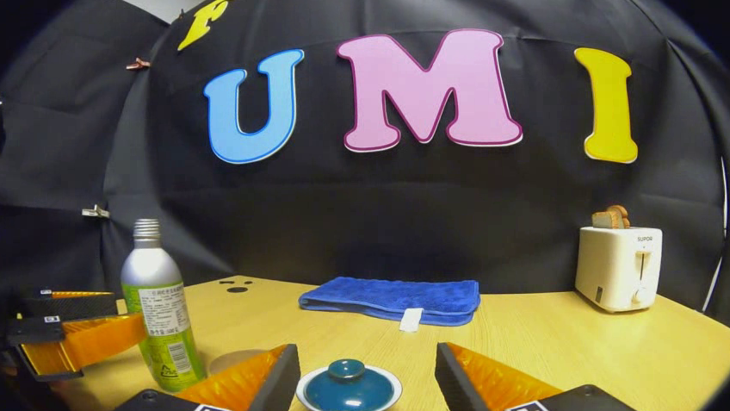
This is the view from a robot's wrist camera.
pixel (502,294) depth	51.1 cm
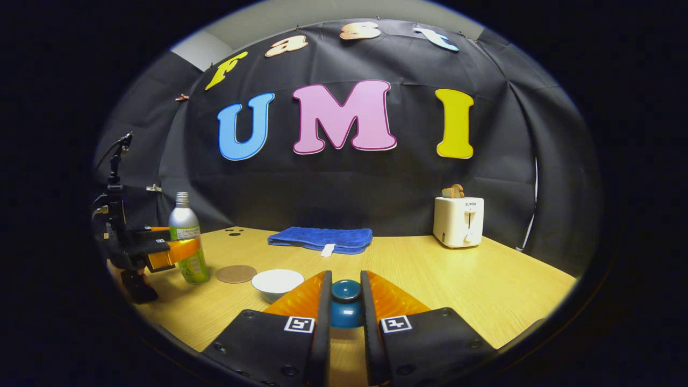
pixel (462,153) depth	45.9 cm
